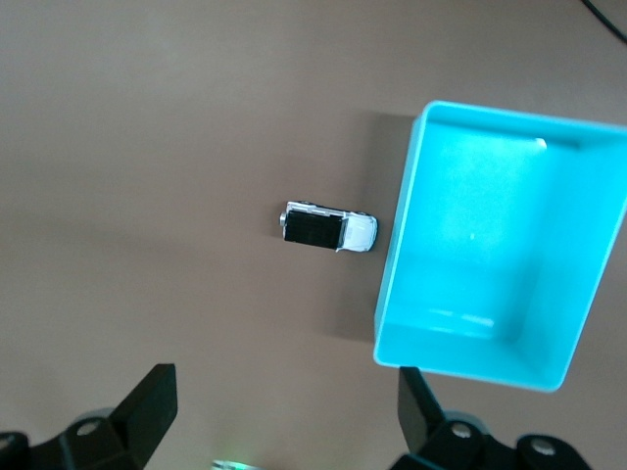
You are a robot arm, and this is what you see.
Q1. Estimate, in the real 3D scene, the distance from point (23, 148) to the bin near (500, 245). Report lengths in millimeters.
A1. ~695 mm

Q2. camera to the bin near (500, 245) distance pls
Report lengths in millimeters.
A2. 535 mm.

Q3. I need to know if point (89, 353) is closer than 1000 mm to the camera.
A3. yes

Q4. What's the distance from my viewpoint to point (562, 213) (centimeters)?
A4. Its depth is about 49.4 cm.

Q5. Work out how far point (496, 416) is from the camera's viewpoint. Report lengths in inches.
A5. It's roughly 23.8 in from the lens.

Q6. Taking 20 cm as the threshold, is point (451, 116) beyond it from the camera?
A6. yes

